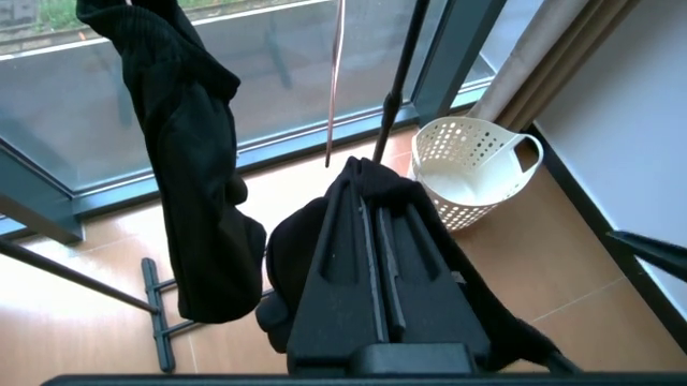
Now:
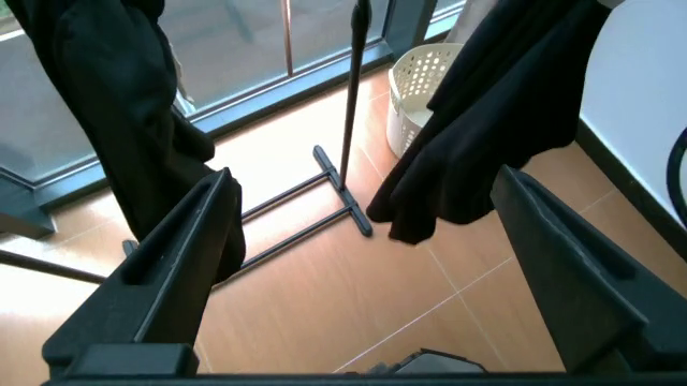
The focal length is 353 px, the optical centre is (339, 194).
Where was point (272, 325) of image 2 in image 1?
[267, 363]
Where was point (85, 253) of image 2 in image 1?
[105, 264]
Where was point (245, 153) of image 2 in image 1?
[268, 191]
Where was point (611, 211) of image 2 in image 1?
[618, 299]
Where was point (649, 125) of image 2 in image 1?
[661, 220]
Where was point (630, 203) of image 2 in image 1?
[639, 293]
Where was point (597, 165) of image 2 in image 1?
[607, 250]
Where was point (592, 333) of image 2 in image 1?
on the gripper
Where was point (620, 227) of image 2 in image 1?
[627, 317]
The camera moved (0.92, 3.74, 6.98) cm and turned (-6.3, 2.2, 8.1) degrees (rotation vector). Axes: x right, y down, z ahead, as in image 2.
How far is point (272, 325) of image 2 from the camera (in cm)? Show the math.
Match in image 1: (267, 363)
Lens distortion: small
Corrected for the turn = (267, 363) rotated by (6.3, -2.2, -8.1) degrees = (277, 327)
Shift in x = 277 - 272 = 5 px, too small to triangulate
Depth ~ 122.0 cm
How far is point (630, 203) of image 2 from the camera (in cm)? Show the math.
Match in image 1: (639, 293)
Lens distortion: small
Corrected for the turn = (639, 293) rotated by (6.3, -2.2, -8.1) degrees = (619, 210)
Shift in x = 619 - 630 = -11 px
Pixels from centre = 619 - 339 = 280 px
Depth = (focal length * move right - pixels from centre * move ahead) / shift = (353 * 0.92 - 280 * 6.98) / (-11) = (324.76 - 1954.4) / (-11) = -1629.64 / (-11) = 148.1 cm
